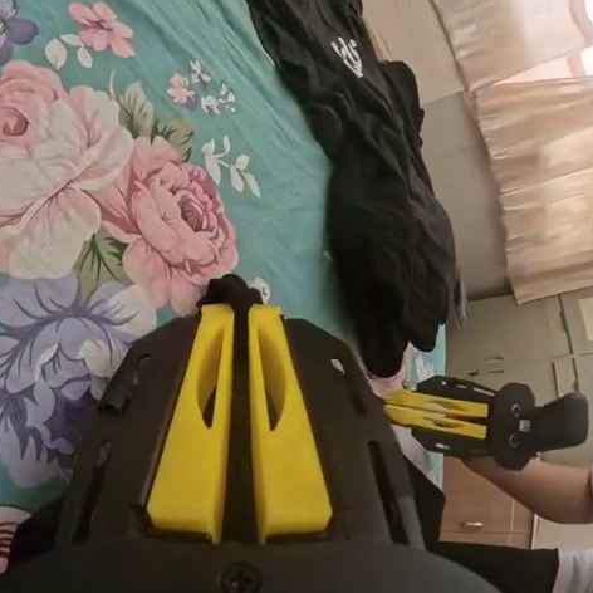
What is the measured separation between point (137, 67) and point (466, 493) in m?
2.153

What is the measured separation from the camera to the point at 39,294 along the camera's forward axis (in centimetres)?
10.0

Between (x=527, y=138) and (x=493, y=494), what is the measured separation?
1722 mm

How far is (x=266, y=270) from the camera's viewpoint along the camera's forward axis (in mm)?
223

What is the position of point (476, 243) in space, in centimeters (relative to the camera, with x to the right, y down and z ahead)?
(105.0, -31.1, 191.5)

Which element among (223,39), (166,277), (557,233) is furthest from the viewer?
(557,233)

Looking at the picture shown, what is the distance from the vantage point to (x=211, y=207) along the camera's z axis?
0.188 m

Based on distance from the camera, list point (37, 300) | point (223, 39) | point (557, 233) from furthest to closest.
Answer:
point (557, 233) → point (223, 39) → point (37, 300)

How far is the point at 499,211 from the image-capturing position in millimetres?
1691

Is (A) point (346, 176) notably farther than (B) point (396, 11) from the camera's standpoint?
No

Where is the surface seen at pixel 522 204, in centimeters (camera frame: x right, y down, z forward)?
(113.4, -45.9, 155.5)

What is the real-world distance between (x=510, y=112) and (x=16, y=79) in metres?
1.661

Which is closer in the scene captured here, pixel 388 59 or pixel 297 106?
pixel 297 106

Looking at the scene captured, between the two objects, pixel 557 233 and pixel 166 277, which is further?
pixel 557 233

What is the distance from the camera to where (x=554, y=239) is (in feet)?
5.512

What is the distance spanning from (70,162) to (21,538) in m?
0.139

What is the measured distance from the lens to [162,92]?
6.63 inches

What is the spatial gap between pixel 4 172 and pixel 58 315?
5.6 centimetres

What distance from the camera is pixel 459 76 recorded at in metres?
1.154

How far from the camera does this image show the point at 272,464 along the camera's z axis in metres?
0.069

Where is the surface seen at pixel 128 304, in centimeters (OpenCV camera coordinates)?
(-6.7, 0.3, 13.1)

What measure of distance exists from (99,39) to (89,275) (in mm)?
126

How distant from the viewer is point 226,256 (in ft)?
0.625
